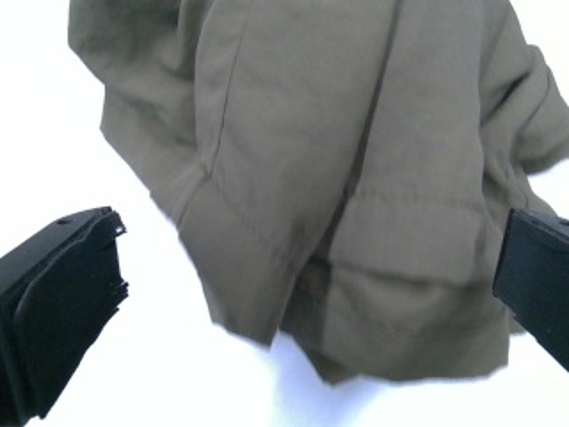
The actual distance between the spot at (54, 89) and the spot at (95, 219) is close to 0.186 m.
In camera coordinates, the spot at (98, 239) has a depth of 0.083 m.
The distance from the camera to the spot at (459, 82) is 0.103 m.
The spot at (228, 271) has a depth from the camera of 0.120 m.
